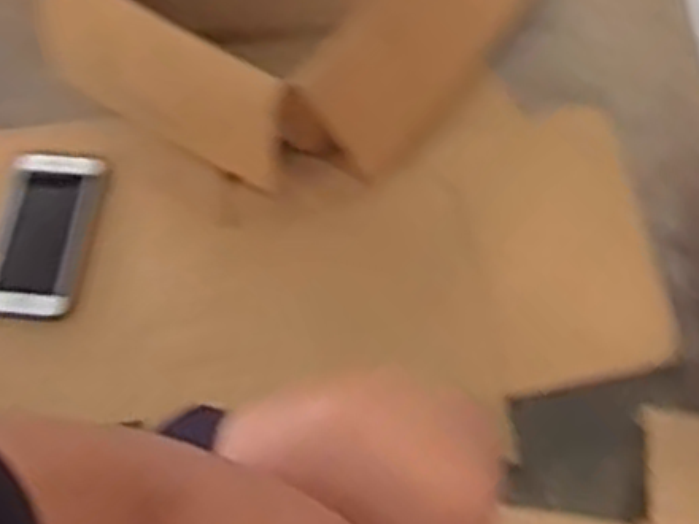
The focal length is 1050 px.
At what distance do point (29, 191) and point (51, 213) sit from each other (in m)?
0.035

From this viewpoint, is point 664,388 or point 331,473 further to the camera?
point 664,388

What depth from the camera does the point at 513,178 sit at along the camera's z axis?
95.9 centimetres

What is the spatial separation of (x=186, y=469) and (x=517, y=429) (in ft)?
1.764

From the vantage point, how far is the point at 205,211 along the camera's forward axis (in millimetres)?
982

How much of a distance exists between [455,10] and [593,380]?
0.345 m

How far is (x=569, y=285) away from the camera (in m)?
0.923

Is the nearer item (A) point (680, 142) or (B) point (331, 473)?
(B) point (331, 473)

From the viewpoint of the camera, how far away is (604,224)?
3.070ft

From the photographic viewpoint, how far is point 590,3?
1021mm

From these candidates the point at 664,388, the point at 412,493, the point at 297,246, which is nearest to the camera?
the point at 412,493

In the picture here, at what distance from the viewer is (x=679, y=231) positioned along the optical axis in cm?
91.7

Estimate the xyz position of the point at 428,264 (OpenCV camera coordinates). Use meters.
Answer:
(0.071, 0.002, 0.949)

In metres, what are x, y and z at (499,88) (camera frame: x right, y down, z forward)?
(0.142, -0.165, 0.977)

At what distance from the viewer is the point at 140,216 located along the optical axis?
99.3 cm

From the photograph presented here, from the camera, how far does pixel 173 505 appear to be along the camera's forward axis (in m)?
0.390

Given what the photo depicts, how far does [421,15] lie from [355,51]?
0.068 m

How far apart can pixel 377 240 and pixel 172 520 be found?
58.6 centimetres

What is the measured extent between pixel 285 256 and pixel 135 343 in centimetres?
14.9

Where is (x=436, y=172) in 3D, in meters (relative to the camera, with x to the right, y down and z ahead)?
(0.081, -0.083, 0.970)

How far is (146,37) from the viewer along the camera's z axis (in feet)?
3.332

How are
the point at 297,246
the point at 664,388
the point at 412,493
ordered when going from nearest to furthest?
the point at 412,493 < the point at 664,388 < the point at 297,246

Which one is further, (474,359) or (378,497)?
(474,359)
